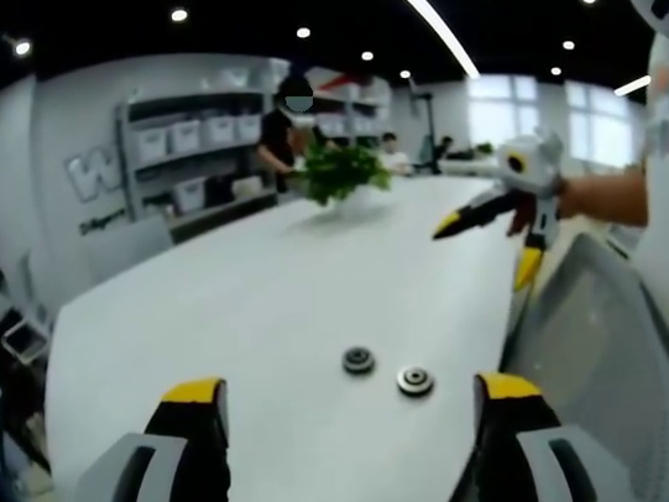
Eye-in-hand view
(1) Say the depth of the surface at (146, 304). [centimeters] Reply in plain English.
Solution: From where the picture was taken, the surface at (146, 304) is about 55.5 centimeters away.
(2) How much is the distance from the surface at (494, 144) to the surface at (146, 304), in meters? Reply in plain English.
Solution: distance from the surface at (494, 144) to the surface at (146, 304) is roughly 5.259 meters
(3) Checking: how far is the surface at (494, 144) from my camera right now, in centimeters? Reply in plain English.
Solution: The distance from the camera to the surface at (494, 144) is 392.6 centimeters.
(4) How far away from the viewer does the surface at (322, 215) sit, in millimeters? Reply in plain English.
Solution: The depth of the surface at (322, 215) is 1091 millimeters.
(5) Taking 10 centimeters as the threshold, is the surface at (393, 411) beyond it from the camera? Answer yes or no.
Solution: yes
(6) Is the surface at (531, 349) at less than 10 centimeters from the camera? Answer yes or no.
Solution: no
